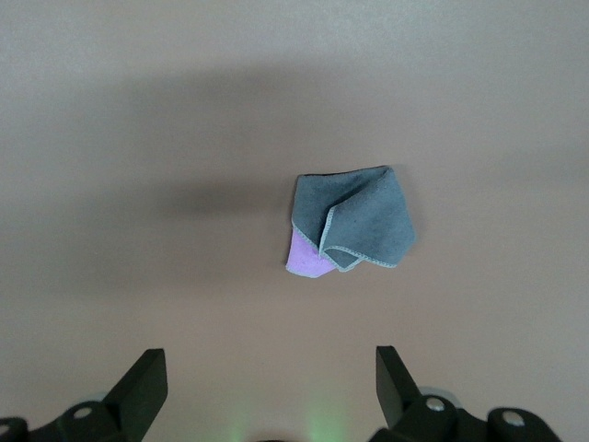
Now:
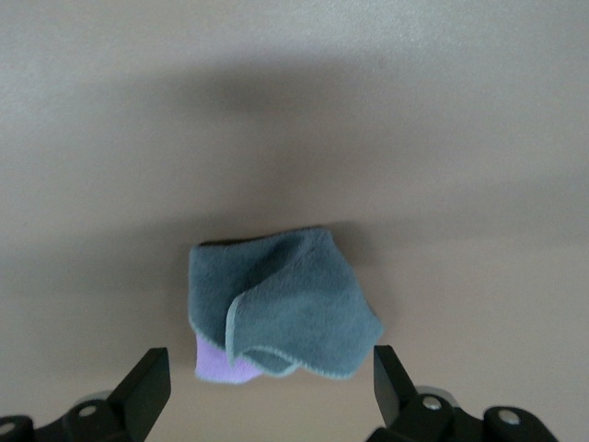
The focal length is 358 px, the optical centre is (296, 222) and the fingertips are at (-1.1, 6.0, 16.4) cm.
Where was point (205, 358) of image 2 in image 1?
[297, 255]
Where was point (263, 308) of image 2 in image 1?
[350, 214]
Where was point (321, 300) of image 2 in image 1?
[385, 211]
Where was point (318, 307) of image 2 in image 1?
[382, 215]
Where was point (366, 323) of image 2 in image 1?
[409, 229]
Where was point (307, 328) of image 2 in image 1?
[372, 231]
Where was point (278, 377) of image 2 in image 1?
[345, 270]
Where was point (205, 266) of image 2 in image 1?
[310, 188]
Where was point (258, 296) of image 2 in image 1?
[348, 205]
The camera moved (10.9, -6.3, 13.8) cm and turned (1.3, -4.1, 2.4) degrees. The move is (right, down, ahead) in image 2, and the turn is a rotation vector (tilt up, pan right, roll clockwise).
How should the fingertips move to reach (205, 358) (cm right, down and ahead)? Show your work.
Match in image 1: (297, 255)
Lens distortion: small
With the camera's turn undone = (297, 255) rotated by (-1.3, 4.1, -2.4) degrees = (324, 263)
Shift in x = 324 - 205 = 119 px
Pixels from centre = 324 - 296 = 28 px
Depth = (focal length * move right - pixels from centre * move ahead) / shift = (358 * 10.9 - 28 * 13.8) / 119 = (3902.2 - 386.4) / 119 = 3515.8 / 119 = 29.5 cm
Right of the camera = (x - centre x) * depth / focal length = (205 - 296) * 29.5 / 358 = -7.5 cm
Down from the camera = (y - centre y) * depth / focal length = (358 - 222) * 29.5 / 358 = 11.2 cm
Offset = (right, down, depth) - fingertips = (-7.5, 11.2, 29.5) - (-1.1, 6.0, 16.4) = (-6.4, 5.2, 13.1) cm
Is that point where the fingertips would close? no
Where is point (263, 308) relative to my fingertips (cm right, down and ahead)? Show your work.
Match in image 1: (350, 214)
Lens distortion: small
With the camera's turn undone = (350, 214) rotated by (-1.3, 4.1, -2.4) degrees = (376, 219)
Shift in x = 376 - 263 = 113 px
Pixels from centre = 376 - 296 = 80 px
Depth = (focal length * move right - pixels from centre * move ahead) / shift = (358 * 10.9 - 80 * 13.8) / 113 = (3902.2 - 1104) / 113 = 2798.2 / 113 = 24.8 cm
Right of the camera = (x - centre x) * depth / focal length = (263 - 296) * 24.8 / 358 = -2.3 cm
Down from the camera = (y - centre y) * depth / focal length = (308 - 222) * 24.8 / 358 = 6.0 cm
Offset = (right, down, depth) - fingertips = (-2.3, 6.0, 24.8) - (-1.1, 6.0, 16.4) = (-1.2, 0.0, 8.4) cm
Is that point where the fingertips would close? no
